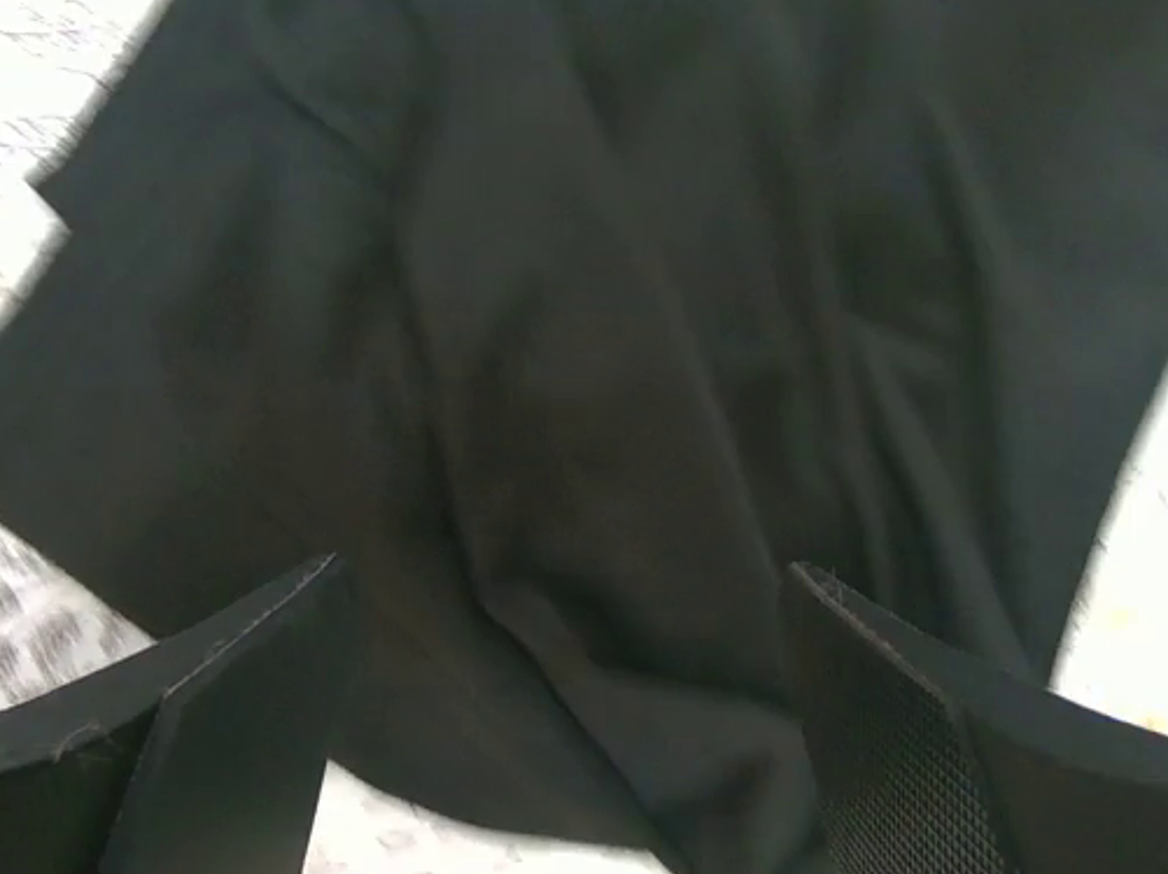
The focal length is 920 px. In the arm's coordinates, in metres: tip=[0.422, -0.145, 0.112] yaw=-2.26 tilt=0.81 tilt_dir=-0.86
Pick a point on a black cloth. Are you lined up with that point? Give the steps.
Black cloth: pixel (579, 264)
Spot straight below the gripper: (507, 512)
Error right in the picture: about 0.018 m
Error up in the picture: about 0.061 m
Picture right, in the arm's axes = (cos(yaw), sin(yaw)) = (cos(-2.26), sin(-2.26)) = (-0.636, -0.772)
Picture up, in the arm's axes = (-sin(yaw), cos(yaw)) = (0.772, -0.636)
Move = error right * picture right + error up * picture up = 0.018 * (-0.636, -0.772) + 0.061 * (0.772, -0.636) = (0.036, -0.053) m
New position = tip + move = (0.422, -0.145) + (0.036, -0.053) = (0.458, -0.198) m
Distance to move = sqrt(0.036^2 + (-0.053)^2) = 0.064 m
Lined up (within 0.02 m)? 0.064 >= 0.02, so no
